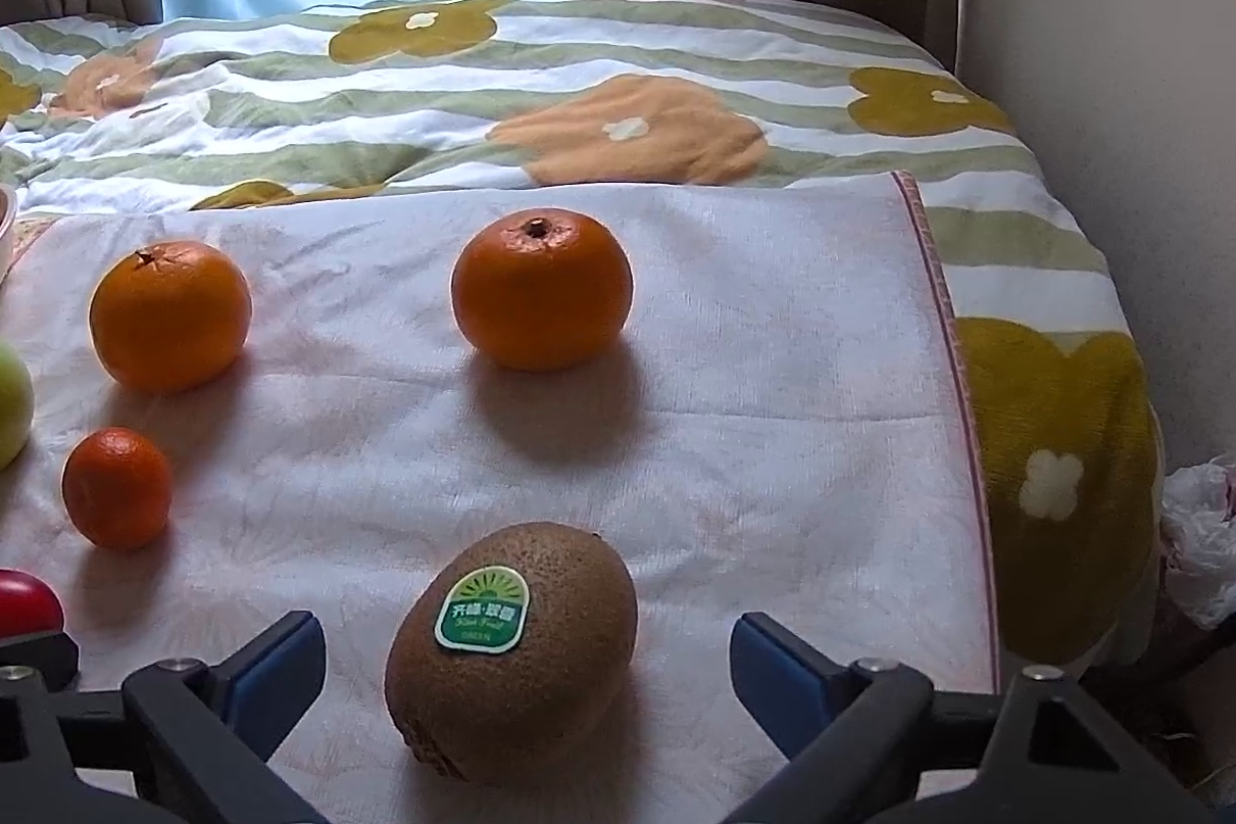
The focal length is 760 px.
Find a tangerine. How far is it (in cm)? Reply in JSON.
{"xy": [543, 283], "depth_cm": 22.2}
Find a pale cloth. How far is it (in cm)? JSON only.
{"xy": [770, 448], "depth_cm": 21.1}
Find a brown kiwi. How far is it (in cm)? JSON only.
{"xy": [475, 716], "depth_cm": 13.5}
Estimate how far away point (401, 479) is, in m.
0.221
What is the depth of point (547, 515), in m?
0.207
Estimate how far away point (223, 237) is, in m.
0.324
